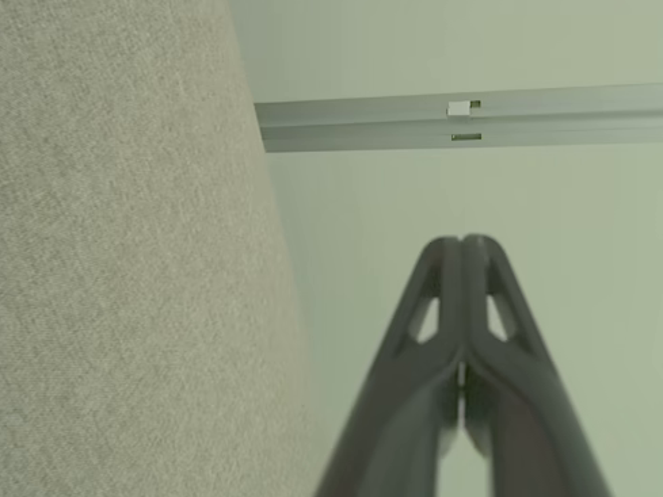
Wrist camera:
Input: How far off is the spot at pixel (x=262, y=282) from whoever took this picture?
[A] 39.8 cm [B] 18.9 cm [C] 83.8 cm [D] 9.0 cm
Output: [A] 39.8 cm
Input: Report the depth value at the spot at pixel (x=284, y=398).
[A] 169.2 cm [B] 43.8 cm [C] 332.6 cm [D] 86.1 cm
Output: [B] 43.8 cm
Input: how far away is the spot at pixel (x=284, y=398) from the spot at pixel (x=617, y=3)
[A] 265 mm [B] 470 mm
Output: [B] 470 mm
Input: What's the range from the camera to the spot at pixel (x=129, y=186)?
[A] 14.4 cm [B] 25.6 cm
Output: [B] 25.6 cm
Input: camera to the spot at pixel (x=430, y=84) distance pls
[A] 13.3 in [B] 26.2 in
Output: [B] 26.2 in
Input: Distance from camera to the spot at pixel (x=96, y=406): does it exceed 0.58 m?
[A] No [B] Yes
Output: [A] No
